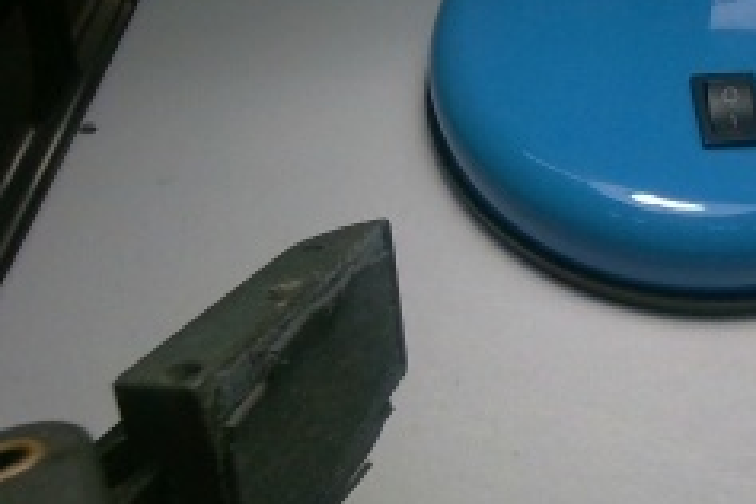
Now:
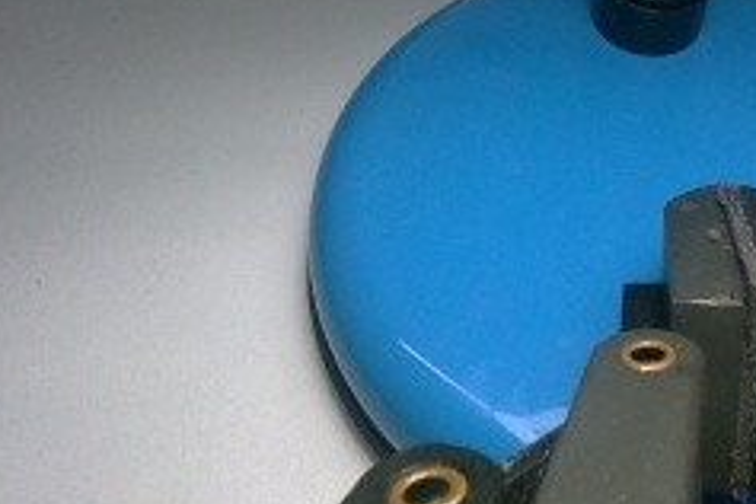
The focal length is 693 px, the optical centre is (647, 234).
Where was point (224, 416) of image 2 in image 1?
[370, 186]
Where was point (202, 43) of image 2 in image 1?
out of view
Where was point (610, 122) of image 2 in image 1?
out of view
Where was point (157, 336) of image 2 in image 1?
[324, 138]
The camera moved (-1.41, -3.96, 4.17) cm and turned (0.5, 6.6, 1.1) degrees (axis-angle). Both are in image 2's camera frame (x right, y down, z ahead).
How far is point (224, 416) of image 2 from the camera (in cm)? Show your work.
Same point in image 1: (370, 186)
Lens distortion: small
With the camera's turn undone = (370, 186) rotated by (-0.5, -6.6, -1.1) degrees = (272, 196)
Shift in y = 196 - 416 = -220 px
Pixels from centre = 196 - 234 = -38 px
Depth = (focal length · move down - pixels from centre · move ahead) / shift = (693 · (-3.96) - (-38) · 4.17) / (-220) = (-2744.28 - (-158.46)) / (-220) = -2585.82 / (-220) = 11.8 cm
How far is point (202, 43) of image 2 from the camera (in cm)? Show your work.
Same point in image 1: out of view, so can't triangulate
Depth by eye ≈ 16.6 cm
